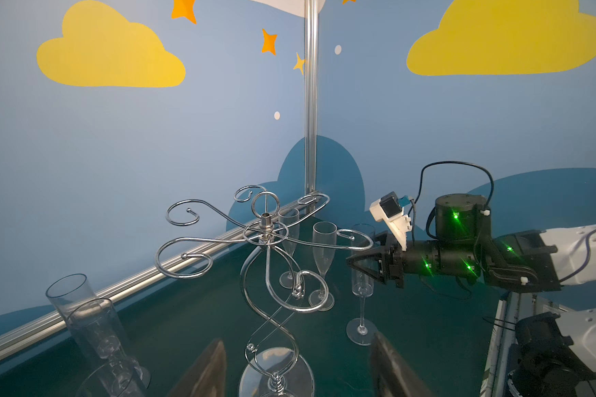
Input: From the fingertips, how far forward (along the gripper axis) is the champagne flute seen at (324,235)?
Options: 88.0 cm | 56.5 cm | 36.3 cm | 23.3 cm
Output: 36.3 cm
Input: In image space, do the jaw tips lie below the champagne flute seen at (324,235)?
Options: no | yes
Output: yes
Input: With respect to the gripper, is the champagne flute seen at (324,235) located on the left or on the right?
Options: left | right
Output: right
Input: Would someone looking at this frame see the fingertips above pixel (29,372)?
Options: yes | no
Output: yes
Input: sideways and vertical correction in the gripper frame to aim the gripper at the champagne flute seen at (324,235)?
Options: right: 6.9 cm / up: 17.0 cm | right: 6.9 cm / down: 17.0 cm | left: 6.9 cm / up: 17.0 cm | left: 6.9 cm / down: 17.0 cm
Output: right: 6.9 cm / down: 17.0 cm
